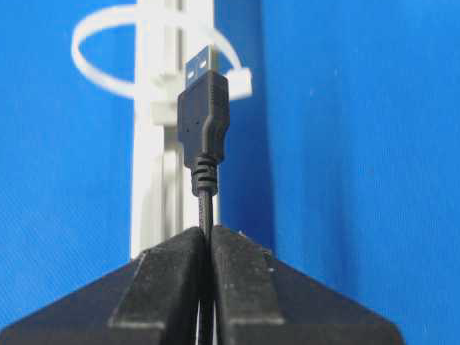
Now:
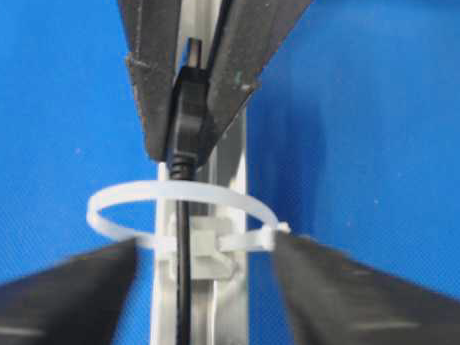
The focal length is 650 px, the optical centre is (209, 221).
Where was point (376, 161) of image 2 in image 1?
[335, 41]
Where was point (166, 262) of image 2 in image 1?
[146, 111]
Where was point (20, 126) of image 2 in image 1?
[14, 18]
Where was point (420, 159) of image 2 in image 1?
[375, 38]
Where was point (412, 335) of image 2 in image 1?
on the gripper
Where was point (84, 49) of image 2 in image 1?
out of view
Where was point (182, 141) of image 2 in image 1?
moved
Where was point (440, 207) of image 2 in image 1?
[393, 78]
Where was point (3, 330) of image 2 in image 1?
on the gripper
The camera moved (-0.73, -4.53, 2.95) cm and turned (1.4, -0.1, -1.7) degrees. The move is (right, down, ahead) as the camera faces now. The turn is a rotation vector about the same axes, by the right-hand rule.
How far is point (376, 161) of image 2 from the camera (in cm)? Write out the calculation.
Same point in image 1: (335, 41)
Lens distortion: small
Without the rotation = (335, 41) rotated by (-1.4, 0.1, 1.7) degrees = (340, 62)
Shift in y = 62 - 161 = -99 px
Pixels from centre = 62 - 221 = -159 px
Depth = (focal length * move down - pixels from centre * move ahead) / shift = (650 * (-4.53) - (-159) * 2.95) / (-99) = (-2944.5 - (-469.05)) / (-99) = -2475.45 / (-99) = 25.0 cm
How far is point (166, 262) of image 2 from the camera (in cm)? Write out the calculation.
Same point in image 1: (146, 111)
Lens distortion: small
Without the rotation = (146, 111) rotated by (-1.4, 0.1, 1.7) degrees = (150, 125)
Shift in y = 125 - 262 = -137 px
Pixels from centre = 125 - 221 = -96 px
Depth = (focal length * move down - pixels from centre * move ahead) / shift = (650 * (-4.53) - (-96) * 2.95) / (-137) = (-2944.5 - (-283.2)) / (-137) = -2661.3 / (-137) = 19.4 cm
